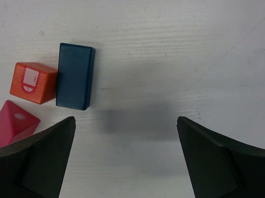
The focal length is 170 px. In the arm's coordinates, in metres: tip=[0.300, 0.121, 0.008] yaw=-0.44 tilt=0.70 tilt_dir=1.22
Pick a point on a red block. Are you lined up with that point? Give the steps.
Red block: pixel (33, 82)
Spot straight below the gripper: (129, 110)
Gap right in the image ≈ -0.079 m
Gap up in the image ≈ 0.029 m
Image right, in the arm's axes = (cos(yaw), sin(yaw)) = (cos(-0.44), sin(-0.44)) = (0.905, -0.426)
Image up, in the arm's axes = (-sin(yaw), cos(yaw)) = (0.426, 0.905)
Move = gap right · image right + gap up · image up = -0.079 · (0.905, -0.426) + 0.029 · (0.426, 0.905) = (-0.059, 0.060) m
New position = tip + move = (0.300, 0.121) + (-0.059, 0.060) = (0.241, 0.181) m
Distance to move = √((-0.059)² + 0.060²) = 0.084 m
Lined up (within 0.02 m)? 0.084 ≥ 0.02, so no
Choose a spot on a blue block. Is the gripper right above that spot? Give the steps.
Blue block: pixel (76, 76)
Spot straight below the gripper: (129, 110)
Gap right in the image ≈ -0.048 m
Gap up in the image ≈ 0.034 m
Image right, in the arm's axes = (cos(yaw), sin(yaw)) = (cos(-0.44), sin(-0.44)) = (0.905, -0.426)
Image up, in the arm's axes = (-sin(yaw), cos(yaw)) = (0.426, 0.905)
Move = gap right · image right + gap up · image up = -0.048 · (0.905, -0.426) + 0.034 · (0.426, 0.905) = (-0.029, 0.051) m
New position = tip + move = (0.300, 0.121) + (-0.029, 0.051) = (0.271, 0.172) m
Distance to move = √((-0.029)² + 0.051²) = 0.059 m
Lined up (within 0.02 m)? 0.059 ≥ 0.02, so no
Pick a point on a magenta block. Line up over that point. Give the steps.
Magenta block: pixel (15, 122)
Spot straight below the gripper: (129, 110)
Gap right in the image ≈ -0.104 m
Gap up in the image ≈ -0.008 m
Image right, in the arm's axes = (cos(yaw), sin(yaw)) = (cos(-0.44), sin(-0.44)) = (0.905, -0.426)
Image up, in the arm's axes = (-sin(yaw), cos(yaw)) = (0.426, 0.905)
Move = gap right · image right + gap up · image up = -0.104 · (0.905, -0.426) + (-0.008) · (0.426, 0.905) = (-0.098, 0.037) m
New position = tip + move = (0.300, 0.121) + (-0.098, 0.037) = (0.202, 0.158) m
Distance to move = √((-0.098)² + 0.037²) = 0.105 m
Already lined up (within 0.02 m)? 0.105 ≥ 0.02, so no
